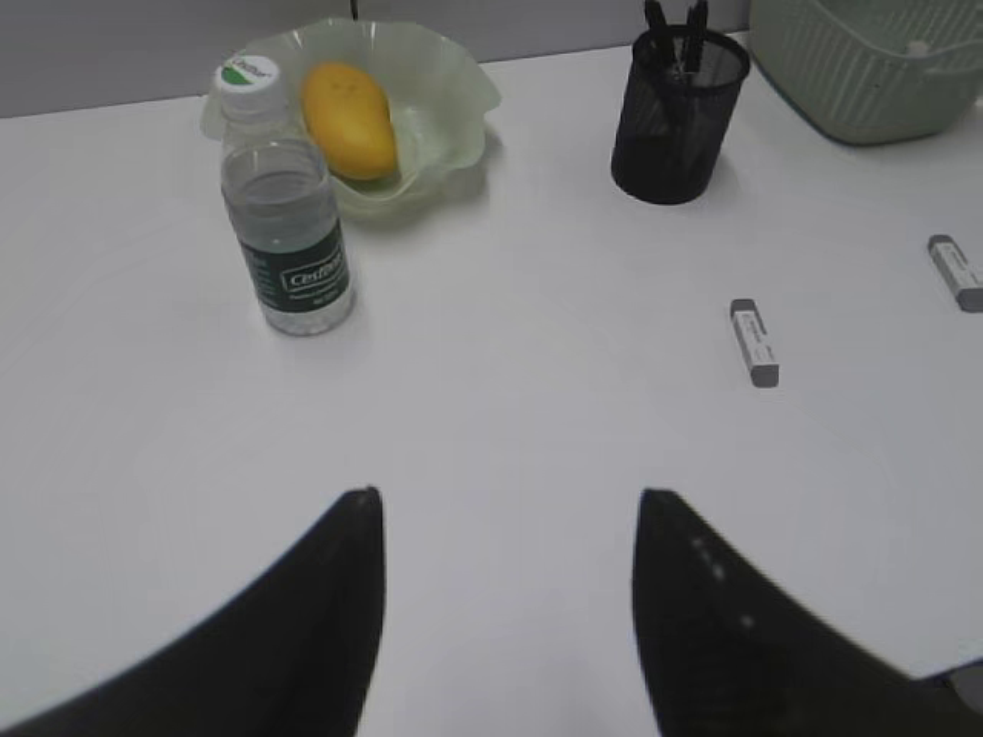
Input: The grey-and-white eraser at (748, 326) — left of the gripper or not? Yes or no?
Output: no
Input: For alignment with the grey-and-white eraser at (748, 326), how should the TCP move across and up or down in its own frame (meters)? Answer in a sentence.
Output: To center the grey-and-white eraser at (748, 326) on the tool axis, the gripper moves 0.16 meters to the right and 0.09 meters down.
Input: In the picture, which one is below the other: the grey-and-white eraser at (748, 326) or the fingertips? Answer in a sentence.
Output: The fingertips appear below the grey-and-white eraser at (748, 326) in the picture.
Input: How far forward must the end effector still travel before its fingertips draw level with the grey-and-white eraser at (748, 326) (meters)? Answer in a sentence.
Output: The approach depth from the fingertips to the grey-and-white eraser at (748, 326) is about 0.36 meters.
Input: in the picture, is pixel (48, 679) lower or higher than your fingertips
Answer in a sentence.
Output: In the picture, pixel (48, 679) appears lower than the fingertips.
